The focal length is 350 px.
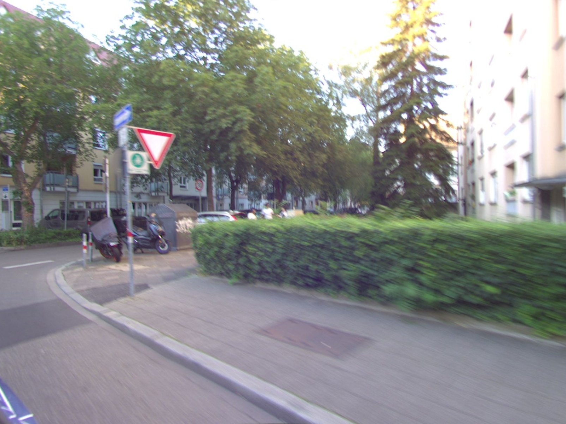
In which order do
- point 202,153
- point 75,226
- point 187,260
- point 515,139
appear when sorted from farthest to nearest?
1. point 75,226
2. point 202,153
3. point 515,139
4. point 187,260

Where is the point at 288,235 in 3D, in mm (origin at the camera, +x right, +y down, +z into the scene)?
(90, 379, 5961)

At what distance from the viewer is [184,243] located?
13.6 metres

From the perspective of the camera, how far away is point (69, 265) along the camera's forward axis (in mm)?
10873

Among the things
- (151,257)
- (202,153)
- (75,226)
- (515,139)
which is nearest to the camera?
(151,257)

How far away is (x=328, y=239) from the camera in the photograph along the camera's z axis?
540cm

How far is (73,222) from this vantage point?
69.8 feet

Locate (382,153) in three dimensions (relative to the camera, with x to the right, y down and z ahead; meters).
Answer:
(7.55, -4.30, 26.82)

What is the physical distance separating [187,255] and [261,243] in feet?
21.5

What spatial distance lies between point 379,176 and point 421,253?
18574mm

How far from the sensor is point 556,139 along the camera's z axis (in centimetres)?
1017

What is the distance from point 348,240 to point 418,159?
18.8 metres

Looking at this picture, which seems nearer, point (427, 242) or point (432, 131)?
point (427, 242)

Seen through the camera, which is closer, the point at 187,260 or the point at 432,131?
the point at 187,260

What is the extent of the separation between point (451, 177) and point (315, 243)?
61.0ft

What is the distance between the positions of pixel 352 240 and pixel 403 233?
0.76 meters

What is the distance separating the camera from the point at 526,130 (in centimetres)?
1190

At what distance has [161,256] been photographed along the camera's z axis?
12.1 m

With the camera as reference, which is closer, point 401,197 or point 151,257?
point 151,257

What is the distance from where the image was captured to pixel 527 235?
12.4 ft

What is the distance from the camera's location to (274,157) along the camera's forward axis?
1925cm

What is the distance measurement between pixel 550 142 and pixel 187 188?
35.5 metres

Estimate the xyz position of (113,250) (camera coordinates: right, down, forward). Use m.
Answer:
(-5.18, 1.13, 10.69)
